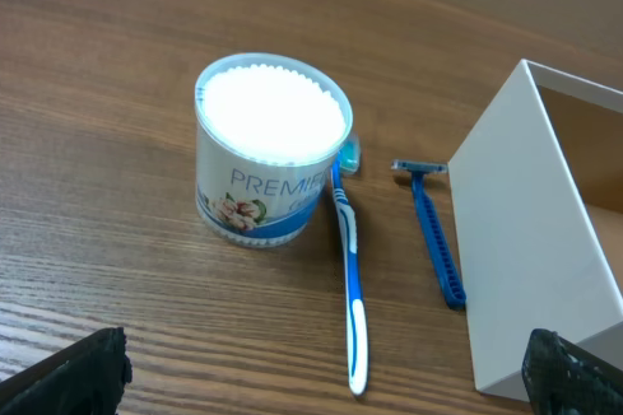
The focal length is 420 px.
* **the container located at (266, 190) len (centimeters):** 10.8
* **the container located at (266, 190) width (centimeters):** 7.0
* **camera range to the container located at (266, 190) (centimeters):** 20.6
